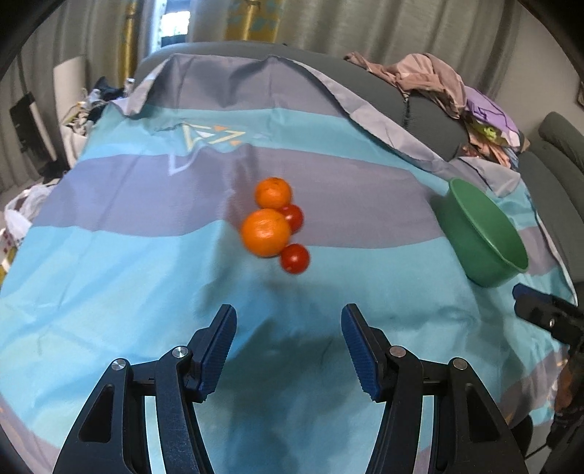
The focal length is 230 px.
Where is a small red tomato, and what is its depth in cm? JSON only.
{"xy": [295, 257], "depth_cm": 20.2}
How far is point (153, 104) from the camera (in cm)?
38.5
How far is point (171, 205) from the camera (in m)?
0.23
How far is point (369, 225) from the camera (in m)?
0.28
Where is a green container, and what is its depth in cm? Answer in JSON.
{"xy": [463, 226], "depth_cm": 23.7}
